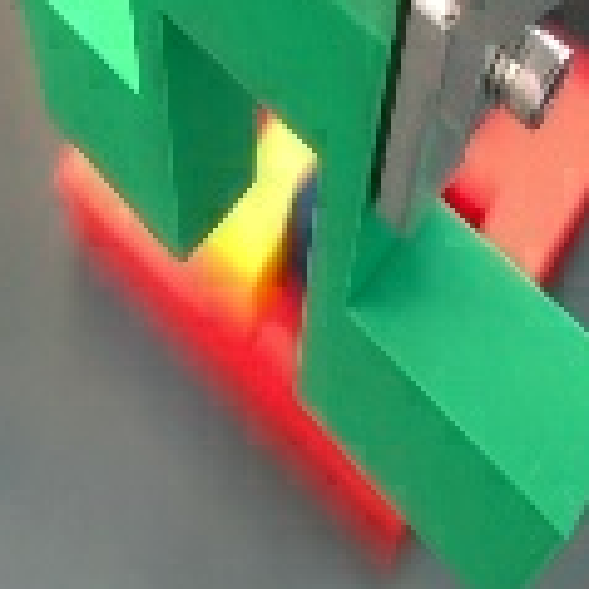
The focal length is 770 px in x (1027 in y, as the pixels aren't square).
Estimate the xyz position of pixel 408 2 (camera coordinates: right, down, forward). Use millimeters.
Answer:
(17, -33, 116)

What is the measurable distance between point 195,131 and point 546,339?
8.7cm

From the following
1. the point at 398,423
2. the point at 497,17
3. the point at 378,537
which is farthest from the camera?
the point at 378,537

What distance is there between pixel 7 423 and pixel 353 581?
0.193 m

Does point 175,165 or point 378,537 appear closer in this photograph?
point 175,165

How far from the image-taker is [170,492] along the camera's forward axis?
403 millimetres

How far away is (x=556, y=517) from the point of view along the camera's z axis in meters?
0.146

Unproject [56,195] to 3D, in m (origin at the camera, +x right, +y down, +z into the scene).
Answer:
(-0.150, -0.047, 0.476)

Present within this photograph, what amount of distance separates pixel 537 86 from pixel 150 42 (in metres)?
0.088

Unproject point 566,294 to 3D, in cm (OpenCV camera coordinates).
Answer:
(15.5, -0.1, 45.7)

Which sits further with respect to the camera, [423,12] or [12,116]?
[12,116]

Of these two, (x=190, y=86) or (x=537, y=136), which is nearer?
(x=190, y=86)

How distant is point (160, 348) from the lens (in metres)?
0.436

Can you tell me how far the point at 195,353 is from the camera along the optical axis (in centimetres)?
43.2

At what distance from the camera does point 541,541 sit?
0.151 meters

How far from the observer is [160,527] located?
39.6 centimetres

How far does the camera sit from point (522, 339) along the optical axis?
0.519 ft

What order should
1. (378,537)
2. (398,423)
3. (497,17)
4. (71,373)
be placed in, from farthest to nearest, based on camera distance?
1. (71,373)
2. (378,537)
3. (398,423)
4. (497,17)

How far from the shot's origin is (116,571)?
0.386 meters

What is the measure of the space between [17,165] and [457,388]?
15.73 inches

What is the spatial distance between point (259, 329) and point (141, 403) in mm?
85

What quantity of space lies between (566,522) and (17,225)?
39.5 centimetres

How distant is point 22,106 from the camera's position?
50.5cm
